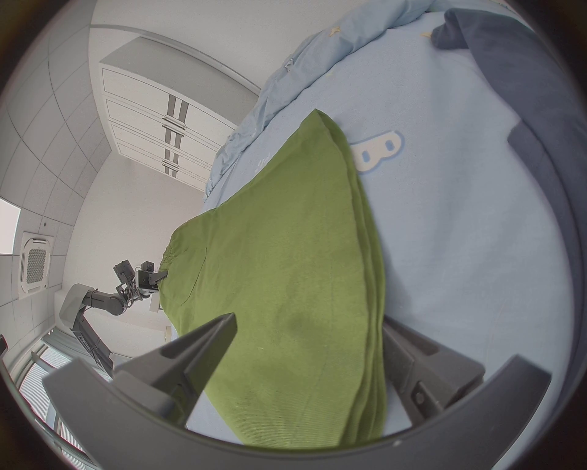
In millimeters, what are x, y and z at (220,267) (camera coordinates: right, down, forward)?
(-101, 45, 208)

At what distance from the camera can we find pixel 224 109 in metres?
0.978

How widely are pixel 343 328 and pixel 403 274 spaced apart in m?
0.039

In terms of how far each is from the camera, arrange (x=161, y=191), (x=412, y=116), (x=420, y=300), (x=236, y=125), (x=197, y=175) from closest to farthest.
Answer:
(x=420, y=300), (x=412, y=116), (x=236, y=125), (x=197, y=175), (x=161, y=191)

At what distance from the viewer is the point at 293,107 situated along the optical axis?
0.987ft

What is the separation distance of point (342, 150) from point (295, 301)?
11.7 centimetres

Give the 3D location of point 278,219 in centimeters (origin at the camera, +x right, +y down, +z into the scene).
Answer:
(-1.4, -1.5, 15.0)

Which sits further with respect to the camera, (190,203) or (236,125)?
(190,203)

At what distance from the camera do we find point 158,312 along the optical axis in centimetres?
237.9

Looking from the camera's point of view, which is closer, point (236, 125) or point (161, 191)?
point (236, 125)

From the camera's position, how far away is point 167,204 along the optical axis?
2258mm

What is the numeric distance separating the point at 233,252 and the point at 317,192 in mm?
135

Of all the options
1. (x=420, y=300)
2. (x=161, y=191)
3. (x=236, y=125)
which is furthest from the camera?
(x=161, y=191)

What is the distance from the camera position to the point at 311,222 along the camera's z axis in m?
0.116

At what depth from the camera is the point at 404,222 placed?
0.234 feet

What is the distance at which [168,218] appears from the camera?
7.759 ft

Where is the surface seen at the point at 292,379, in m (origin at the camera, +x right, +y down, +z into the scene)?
(0.000, 0.086, 0.075)

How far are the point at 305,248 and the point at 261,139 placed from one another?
0.419 m

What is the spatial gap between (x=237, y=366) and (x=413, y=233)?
16.2 centimetres

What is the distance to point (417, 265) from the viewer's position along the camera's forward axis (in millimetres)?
60

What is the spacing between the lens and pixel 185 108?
2.872 ft

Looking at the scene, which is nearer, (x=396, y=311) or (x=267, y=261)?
(x=396, y=311)

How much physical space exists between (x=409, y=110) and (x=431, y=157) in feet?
0.173
